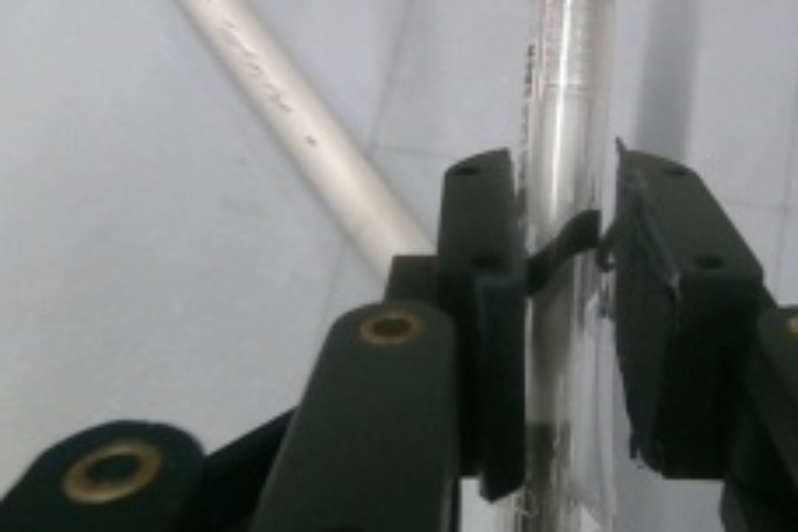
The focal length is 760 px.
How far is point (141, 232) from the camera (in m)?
0.17
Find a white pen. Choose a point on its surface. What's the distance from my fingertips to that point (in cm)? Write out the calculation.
Where the fingertips would meet: at (544, 257), depth ≈ 10.8 cm
White pen: at (257, 82), depth ≈ 17.8 cm
Forward = object depth - fingertip depth = 17.8 - 10.8 = 7.0 cm
Right of the fingertips ≈ -6.4 cm
Down from the fingertips ≈ -4.4 cm
Total distance = sqrt(forward^2 + right^2 + down^2) = sqrt(7.0^2 + (-6.4)^2 + (-4.4)^2) = 10.5 cm
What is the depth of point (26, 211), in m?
0.18
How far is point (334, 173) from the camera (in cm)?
16.9
